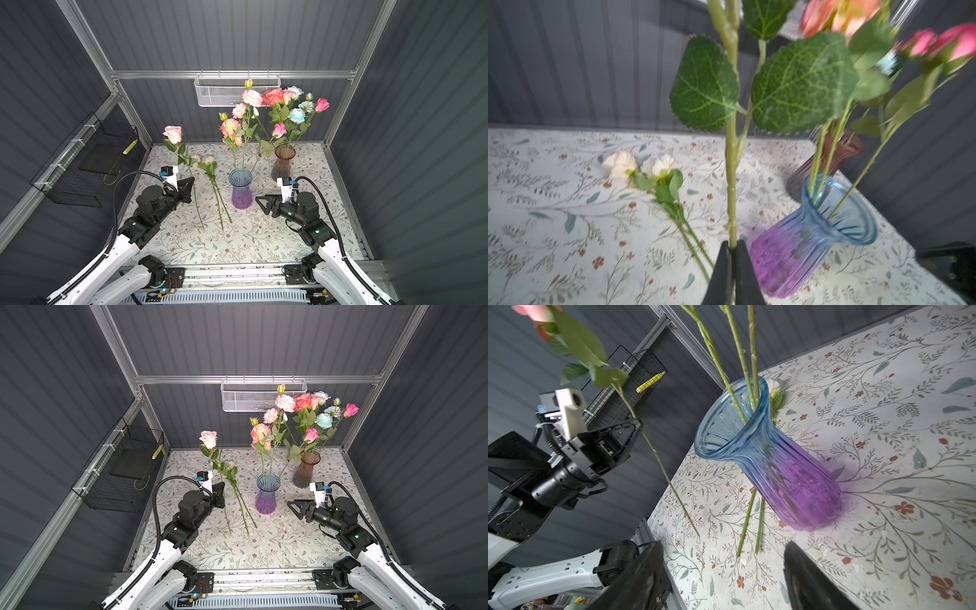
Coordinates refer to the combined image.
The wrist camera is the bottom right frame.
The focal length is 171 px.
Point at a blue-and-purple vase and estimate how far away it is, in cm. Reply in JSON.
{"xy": [773, 462], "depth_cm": 19.0}
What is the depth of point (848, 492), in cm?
26.2
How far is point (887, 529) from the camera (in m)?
0.214
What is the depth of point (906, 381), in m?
0.286
